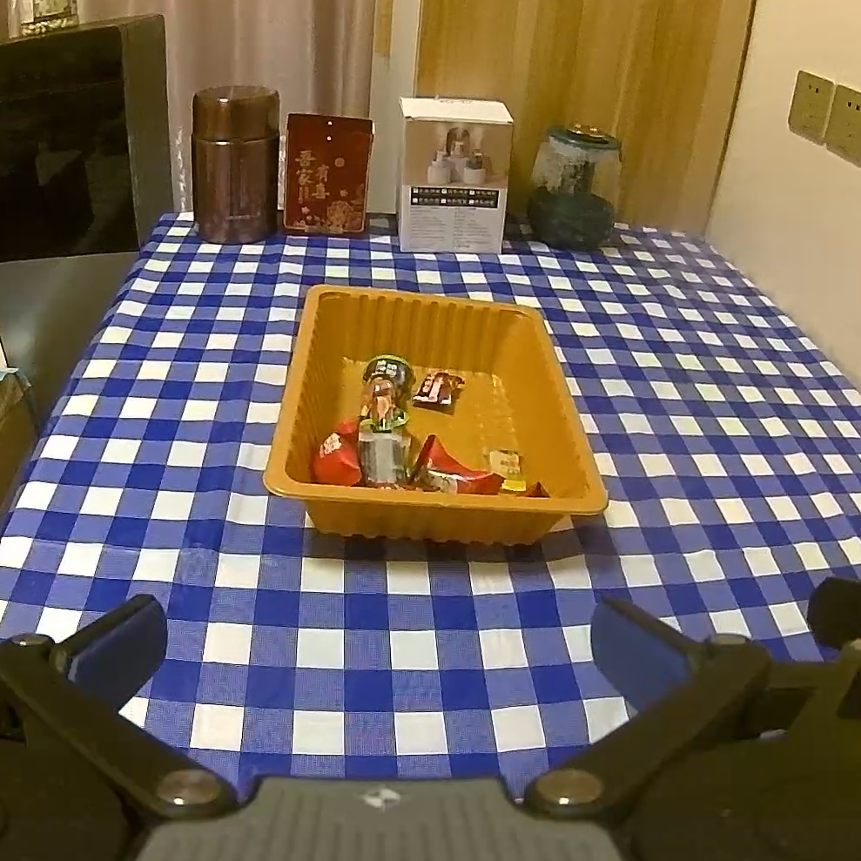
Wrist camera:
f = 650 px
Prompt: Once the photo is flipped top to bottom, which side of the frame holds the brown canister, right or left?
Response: left

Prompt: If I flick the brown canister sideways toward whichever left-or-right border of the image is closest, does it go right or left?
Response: left

